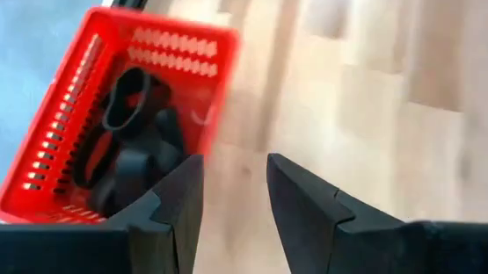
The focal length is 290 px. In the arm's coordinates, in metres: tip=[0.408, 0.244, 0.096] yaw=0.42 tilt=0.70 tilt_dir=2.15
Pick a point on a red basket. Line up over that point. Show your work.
Red basket: at (202, 90)
Going straight down, the gripper lands at: (246, 191)
Offset right in the picture ~ -0.032 m
Offset up in the picture ~ 0.080 m
Picture right, in the arm's axes = (cos(yaw), sin(yaw)) = (cos(0.42), sin(0.42)) = (0.913, 0.408)
Picture up, in the arm's axes = (-sin(yaw), cos(yaw)) = (-0.408, 0.913)
Move = offset right * picture right + offset up * picture up = -0.032 * (0.913, 0.408) + 0.080 * (-0.408, 0.913) = (-0.062, 0.060) m
Target = tip + move = (0.408, 0.244) + (-0.062, 0.060) = (0.346, 0.304) m
Length of the move = sqrt((-0.062)**2 + 0.060**2) = 0.086 m
Lined up to begin with (within 0.02 m)? 0.086 >= 0.02, so no
